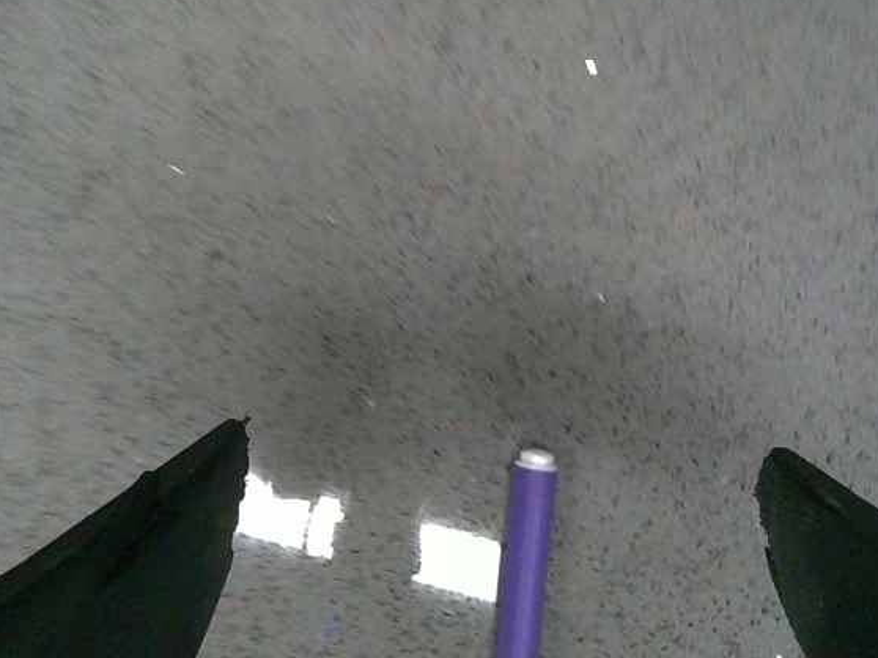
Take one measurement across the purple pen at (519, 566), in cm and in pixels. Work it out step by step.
True span ≈ 1.5 cm
Endpoints: (502, 564), (546, 569)
Span in pixels = √((546 - 502)² + (569 - 564)²) = 44 px
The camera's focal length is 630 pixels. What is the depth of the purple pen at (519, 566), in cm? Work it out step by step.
Distance from the camera = focal length × true span / span in pixels = 630 × 1.5 / 44 = 21.5 cm
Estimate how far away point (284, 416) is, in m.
0.215
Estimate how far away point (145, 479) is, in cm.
8.2
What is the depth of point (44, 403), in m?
0.208
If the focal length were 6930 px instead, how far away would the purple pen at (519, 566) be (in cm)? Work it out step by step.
Distance from the camera = focal length × true span / span in pixels = 6930 × 1.5 / 44 = 236.2 cm
